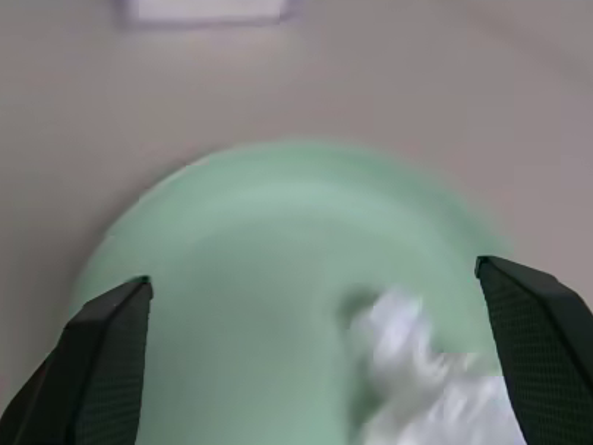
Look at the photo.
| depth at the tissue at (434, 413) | 234 mm |
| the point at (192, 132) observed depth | 298 mm |
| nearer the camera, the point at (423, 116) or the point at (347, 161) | The point at (347, 161) |
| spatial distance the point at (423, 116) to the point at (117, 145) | 172 mm |
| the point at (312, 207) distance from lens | 269 mm |
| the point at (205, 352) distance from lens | 226 mm |
